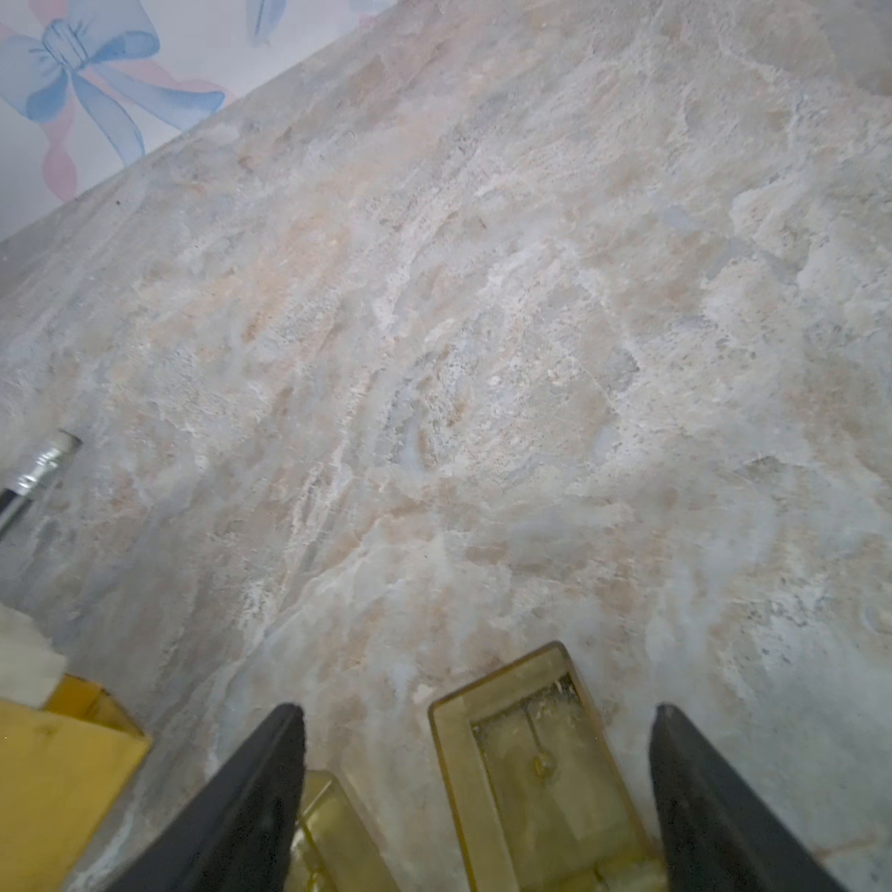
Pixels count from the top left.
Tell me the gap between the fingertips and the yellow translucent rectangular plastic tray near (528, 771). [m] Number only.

0.076

